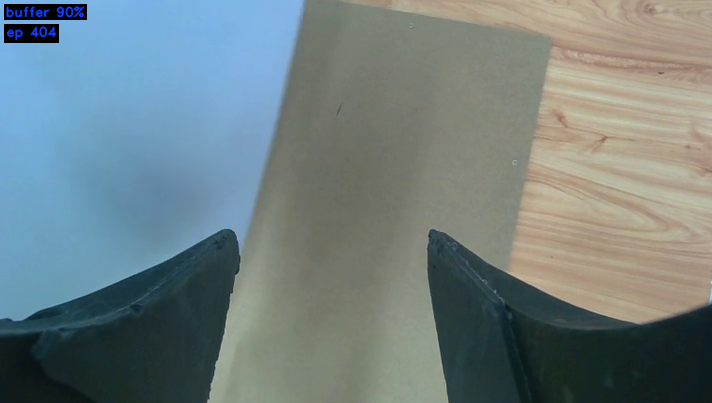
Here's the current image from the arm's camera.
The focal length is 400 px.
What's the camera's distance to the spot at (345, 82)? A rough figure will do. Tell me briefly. The spot at (345, 82) sits about 36 cm away.
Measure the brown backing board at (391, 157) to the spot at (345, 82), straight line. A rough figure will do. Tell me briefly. I'd say 8 cm.
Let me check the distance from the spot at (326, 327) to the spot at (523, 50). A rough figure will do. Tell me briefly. Looks like 30 cm.
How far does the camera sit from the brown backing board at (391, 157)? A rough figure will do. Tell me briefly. Close to 35 cm.
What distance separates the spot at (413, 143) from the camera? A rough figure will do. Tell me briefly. It's 35 cm away.
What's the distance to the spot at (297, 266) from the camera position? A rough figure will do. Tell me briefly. 35 cm or so.
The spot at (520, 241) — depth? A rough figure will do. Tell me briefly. 34 cm.
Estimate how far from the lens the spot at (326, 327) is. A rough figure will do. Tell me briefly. Maybe 34 cm.
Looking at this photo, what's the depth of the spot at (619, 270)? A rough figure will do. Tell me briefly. The depth is 34 cm.
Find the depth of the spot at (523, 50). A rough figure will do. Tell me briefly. I'd estimate 35 cm.
